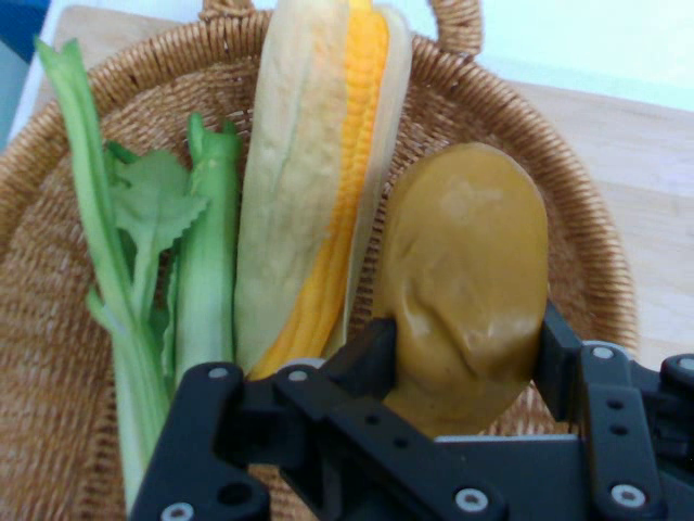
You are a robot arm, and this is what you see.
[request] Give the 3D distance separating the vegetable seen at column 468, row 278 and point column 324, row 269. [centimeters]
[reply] About 7.9 cm, straight-line.
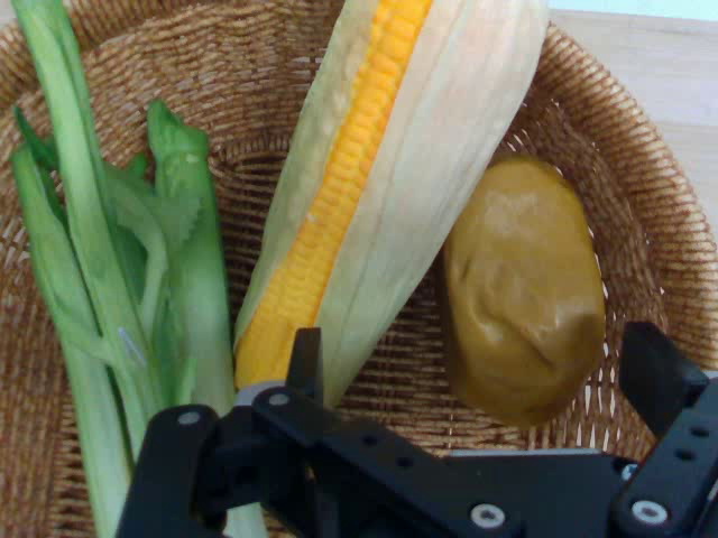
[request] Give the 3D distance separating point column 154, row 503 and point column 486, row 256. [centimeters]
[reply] About 12.4 cm, straight-line.
